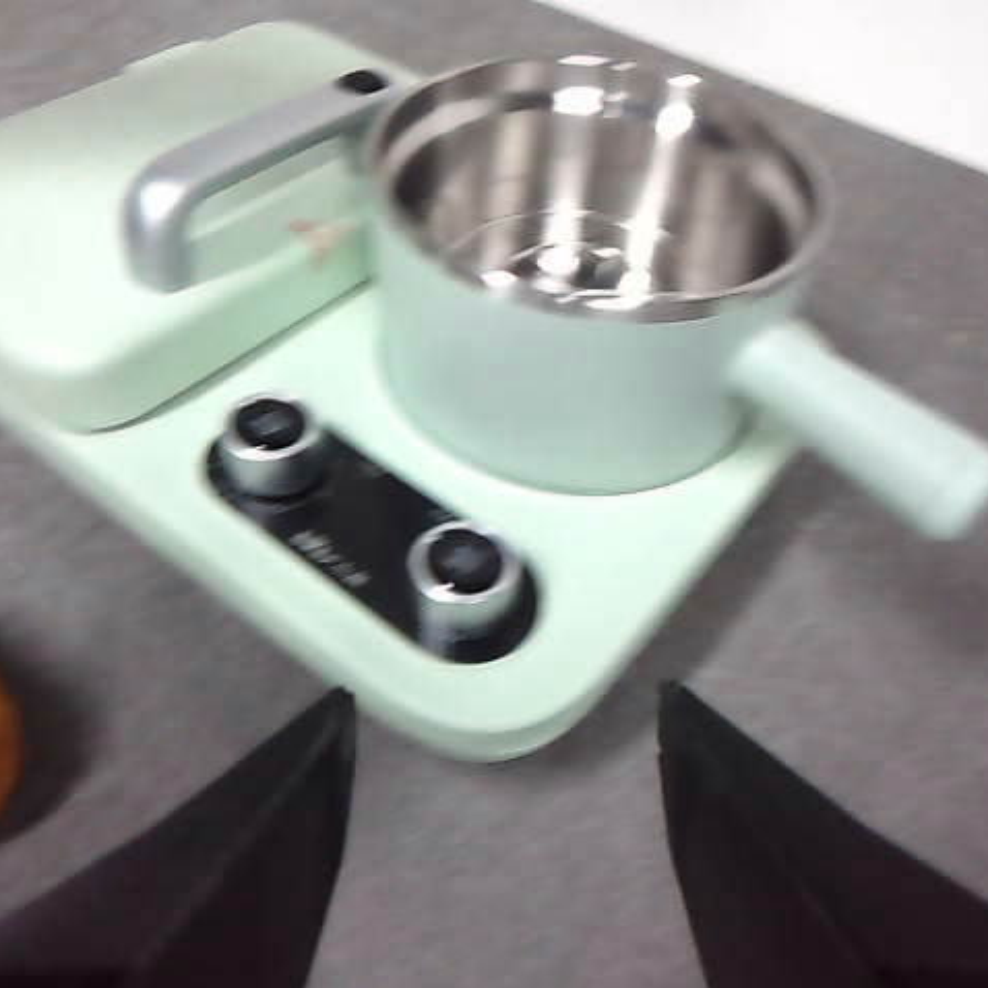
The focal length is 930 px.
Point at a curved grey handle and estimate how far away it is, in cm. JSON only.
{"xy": [220, 160], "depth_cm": 32.8}
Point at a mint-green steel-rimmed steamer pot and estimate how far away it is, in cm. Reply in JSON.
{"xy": [596, 236], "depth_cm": 37.8}
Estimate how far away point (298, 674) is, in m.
0.34
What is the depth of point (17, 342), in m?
0.32
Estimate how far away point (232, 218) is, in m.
0.35
